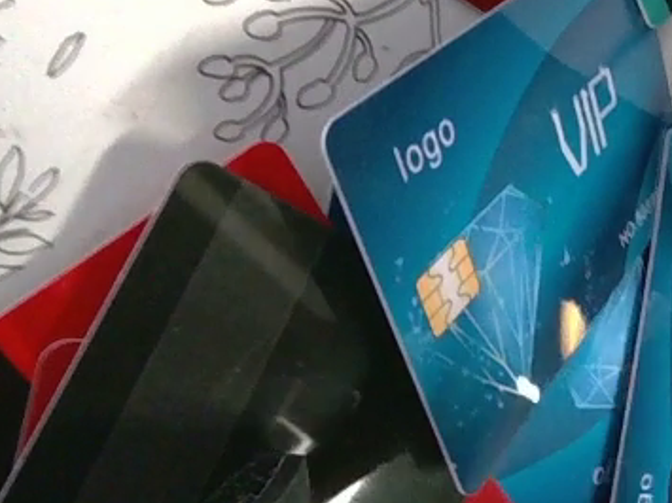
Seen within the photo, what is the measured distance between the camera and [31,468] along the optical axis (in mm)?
90

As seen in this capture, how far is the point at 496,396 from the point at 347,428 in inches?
0.87

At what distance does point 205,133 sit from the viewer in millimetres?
103

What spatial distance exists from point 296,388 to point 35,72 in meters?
0.045

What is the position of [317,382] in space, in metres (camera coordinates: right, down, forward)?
(-0.002, 0.016, 0.102)

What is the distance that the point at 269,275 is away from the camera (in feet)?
0.318

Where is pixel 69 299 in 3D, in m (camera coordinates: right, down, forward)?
(-0.028, 0.005, 0.094)

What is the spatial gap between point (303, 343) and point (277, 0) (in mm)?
43

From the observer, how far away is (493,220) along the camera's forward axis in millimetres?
110

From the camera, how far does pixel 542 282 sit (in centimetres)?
12.0

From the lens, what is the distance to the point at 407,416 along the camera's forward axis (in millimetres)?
109

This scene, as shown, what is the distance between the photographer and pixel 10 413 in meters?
0.093

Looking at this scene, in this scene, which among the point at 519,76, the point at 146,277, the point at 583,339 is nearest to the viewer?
the point at 146,277

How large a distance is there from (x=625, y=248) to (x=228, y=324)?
0.076 metres

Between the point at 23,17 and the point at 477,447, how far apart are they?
75 millimetres

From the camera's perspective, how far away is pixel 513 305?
0.376 feet

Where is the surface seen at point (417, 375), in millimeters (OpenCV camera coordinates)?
(10, 15, 101)

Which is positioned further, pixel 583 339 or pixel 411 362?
pixel 583 339

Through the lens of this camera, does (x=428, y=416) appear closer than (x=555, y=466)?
Yes

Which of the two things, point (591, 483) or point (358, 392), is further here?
point (591, 483)

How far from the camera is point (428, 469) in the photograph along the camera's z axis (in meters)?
0.112

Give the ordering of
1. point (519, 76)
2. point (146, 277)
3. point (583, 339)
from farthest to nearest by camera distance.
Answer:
point (583, 339) > point (519, 76) > point (146, 277)

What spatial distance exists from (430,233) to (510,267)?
0.018 meters
